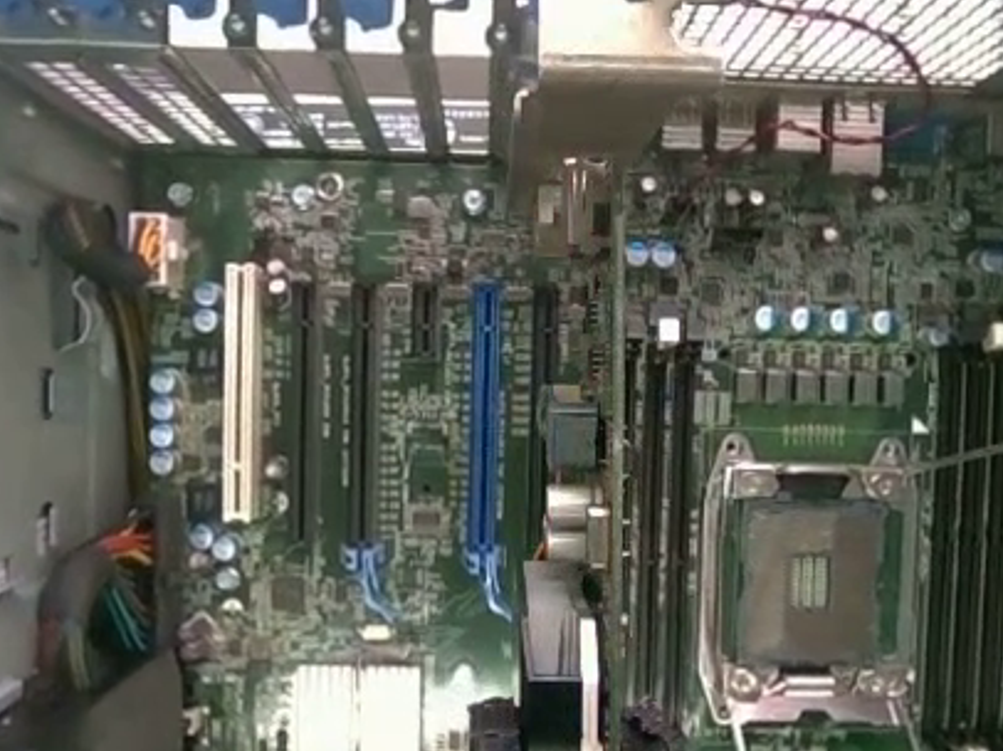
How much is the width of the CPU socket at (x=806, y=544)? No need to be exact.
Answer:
8 centimeters
